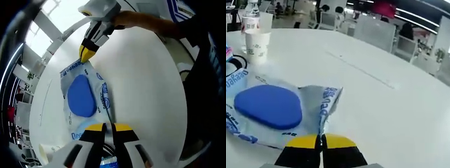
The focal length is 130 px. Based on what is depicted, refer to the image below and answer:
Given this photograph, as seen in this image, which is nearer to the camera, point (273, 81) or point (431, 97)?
point (273, 81)

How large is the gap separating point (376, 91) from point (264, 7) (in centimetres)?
275.2

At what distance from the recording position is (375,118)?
24.3cm

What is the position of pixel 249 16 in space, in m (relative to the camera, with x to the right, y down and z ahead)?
(-0.244, -0.188, 0.265)

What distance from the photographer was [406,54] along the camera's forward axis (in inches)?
89.74

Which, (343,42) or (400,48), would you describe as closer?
(343,42)

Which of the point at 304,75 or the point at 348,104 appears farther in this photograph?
the point at 304,75

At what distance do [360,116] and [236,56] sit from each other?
34.5 centimetres

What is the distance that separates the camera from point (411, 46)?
2.189 meters

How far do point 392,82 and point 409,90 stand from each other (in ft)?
0.237

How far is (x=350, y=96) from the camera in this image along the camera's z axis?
287 millimetres

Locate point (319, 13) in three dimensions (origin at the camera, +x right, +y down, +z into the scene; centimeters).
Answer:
(-43.8, -179.5, 293.1)

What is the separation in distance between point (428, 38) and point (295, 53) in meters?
5.038

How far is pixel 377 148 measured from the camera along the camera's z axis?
0.181 metres

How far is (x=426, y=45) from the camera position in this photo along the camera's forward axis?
377.5cm

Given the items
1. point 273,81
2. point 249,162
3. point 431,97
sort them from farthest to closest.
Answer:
point 431,97 > point 273,81 > point 249,162

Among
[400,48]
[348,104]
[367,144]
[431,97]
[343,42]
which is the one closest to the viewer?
[367,144]

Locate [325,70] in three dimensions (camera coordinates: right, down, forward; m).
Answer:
(-0.036, -0.039, 0.363)

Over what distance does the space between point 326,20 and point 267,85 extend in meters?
3.123

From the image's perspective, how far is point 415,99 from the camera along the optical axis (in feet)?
1.196

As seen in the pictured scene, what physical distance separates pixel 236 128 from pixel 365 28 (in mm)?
1556

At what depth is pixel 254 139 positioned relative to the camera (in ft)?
0.413

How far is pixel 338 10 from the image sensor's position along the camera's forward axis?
3.137 m
